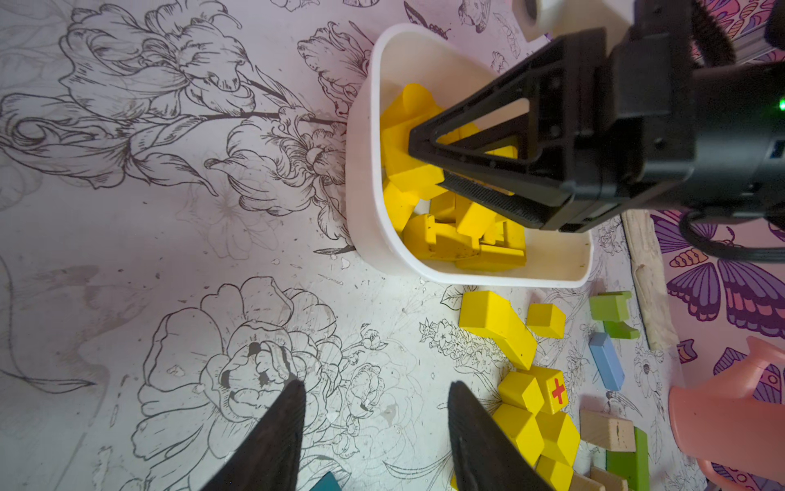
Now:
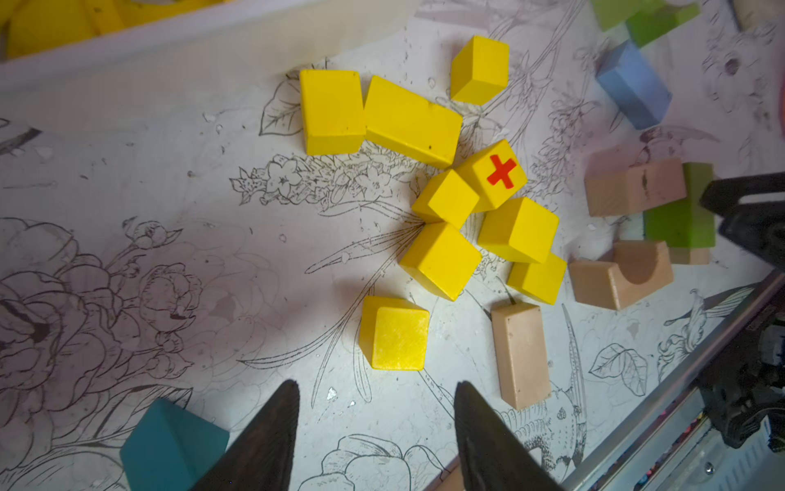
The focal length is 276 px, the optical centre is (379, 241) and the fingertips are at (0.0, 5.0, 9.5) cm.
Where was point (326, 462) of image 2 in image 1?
out of view
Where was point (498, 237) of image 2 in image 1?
[548, 435]
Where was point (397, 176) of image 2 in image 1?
[494, 361]
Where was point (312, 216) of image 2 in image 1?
[450, 367]
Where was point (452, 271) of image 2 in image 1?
[530, 450]
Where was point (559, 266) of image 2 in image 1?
[570, 472]
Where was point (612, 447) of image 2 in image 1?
out of view
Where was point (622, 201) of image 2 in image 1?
[606, 438]
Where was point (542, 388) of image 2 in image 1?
out of view
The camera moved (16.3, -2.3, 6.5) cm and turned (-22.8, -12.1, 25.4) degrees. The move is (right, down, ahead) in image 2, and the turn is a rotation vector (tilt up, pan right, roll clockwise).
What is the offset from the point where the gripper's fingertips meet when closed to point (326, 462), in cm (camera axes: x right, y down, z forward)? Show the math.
In image 1: out of view, so can't triangulate
Depth by eye ≈ 16.1 cm
Right of the camera ≈ -3.1 cm
Down from the camera ≈ 12.2 cm
Offset = (right, down, depth) − fingertips = (-3.1, 12.2, 16.1) − (0.0, 5.0, 9.5) = (-3.1, 7.2, 6.6) cm
Between the fingers? no
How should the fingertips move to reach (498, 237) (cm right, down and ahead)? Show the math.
In image 1: (548, 435)
Lens distortion: small
Without the rotation = (548, 435) rotated by (22.8, 12.1, -25.4) degrees = (659, 223)
Shift in x = 659 − 498 = 161 px
Pixels from centre = 659 − 379 = 280 px
Depth = (focal length × move right − pixels from centre × move ahead) / shift = (276 × 16.3 − 280 × 6.5) / 161 = (4498.8 − 1820) / 161 = 2678.8 / 161 = 16.6 cm
Right of the camera = (x − centre x) × depth / focal length = (498 − 379) × 16.6 / 276 = 7.2 cm
Down from the camera = (y − centre y) × depth / focal length = (237 − 241) × 16.6 / 276 = -0.2 cm
Offset = (right, down, depth) − fingertips = (7.2, -0.2, 16.6) − (0.0, 5.0, 9.5) = (7.2, -5.2, 7.1) cm
Between the fingers? no
